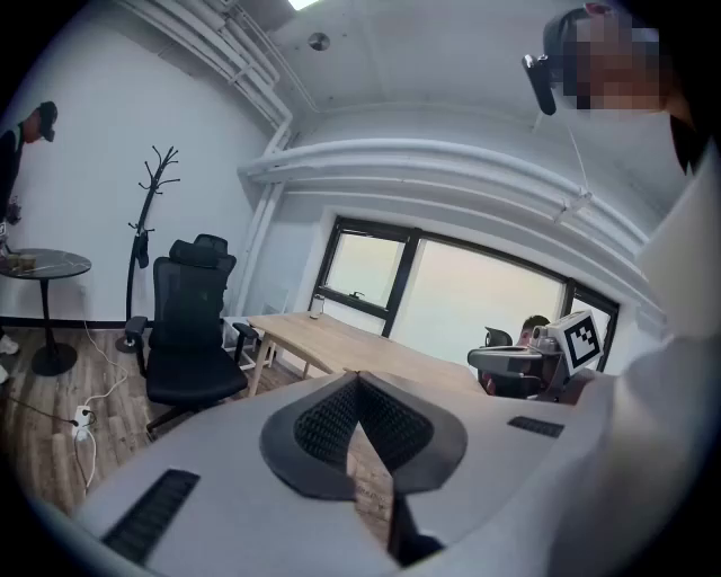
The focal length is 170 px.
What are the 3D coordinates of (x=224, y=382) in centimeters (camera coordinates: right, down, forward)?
(-63.5, 45.9, 63.2)

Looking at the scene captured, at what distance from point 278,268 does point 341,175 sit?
1.143 m

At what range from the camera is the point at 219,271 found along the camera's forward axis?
1.026m

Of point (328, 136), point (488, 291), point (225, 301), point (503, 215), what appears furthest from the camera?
point (225, 301)

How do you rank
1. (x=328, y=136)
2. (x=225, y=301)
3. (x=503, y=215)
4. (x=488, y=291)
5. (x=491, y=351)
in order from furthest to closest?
(x=225, y=301) > (x=328, y=136) > (x=488, y=291) > (x=503, y=215) > (x=491, y=351)

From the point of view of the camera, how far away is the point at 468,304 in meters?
1.340

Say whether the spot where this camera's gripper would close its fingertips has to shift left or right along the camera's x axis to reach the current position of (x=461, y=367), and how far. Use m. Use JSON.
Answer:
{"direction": "right", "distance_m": 0.732}

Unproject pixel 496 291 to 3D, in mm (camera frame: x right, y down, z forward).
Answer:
(1240, 31, 1253)

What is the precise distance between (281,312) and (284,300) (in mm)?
123

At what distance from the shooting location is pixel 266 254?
184.6cm

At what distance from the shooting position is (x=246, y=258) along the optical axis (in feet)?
5.572

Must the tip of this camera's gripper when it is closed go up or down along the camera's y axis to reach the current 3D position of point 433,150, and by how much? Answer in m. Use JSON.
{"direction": "up", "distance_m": 0.858}

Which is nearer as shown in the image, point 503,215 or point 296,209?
point 503,215

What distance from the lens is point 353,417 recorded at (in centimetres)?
9.3

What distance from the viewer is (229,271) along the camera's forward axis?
136.8 centimetres

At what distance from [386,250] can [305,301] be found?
1005mm

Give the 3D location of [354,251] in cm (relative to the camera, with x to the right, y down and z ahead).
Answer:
(-2.3, -38.9, 179.9)

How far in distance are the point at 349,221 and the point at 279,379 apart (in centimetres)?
178.6

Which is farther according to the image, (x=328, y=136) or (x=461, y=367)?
(x=328, y=136)

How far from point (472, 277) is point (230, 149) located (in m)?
2.824

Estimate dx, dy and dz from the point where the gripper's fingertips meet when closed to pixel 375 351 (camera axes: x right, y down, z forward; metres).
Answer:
(0.108, 0.328, 0.869)

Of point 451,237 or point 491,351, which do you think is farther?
point 451,237

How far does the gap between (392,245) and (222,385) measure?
1686 millimetres

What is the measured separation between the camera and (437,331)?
1418 mm

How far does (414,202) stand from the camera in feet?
4.245

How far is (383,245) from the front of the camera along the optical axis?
167.6 cm

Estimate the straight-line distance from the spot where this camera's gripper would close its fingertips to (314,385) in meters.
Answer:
0.039
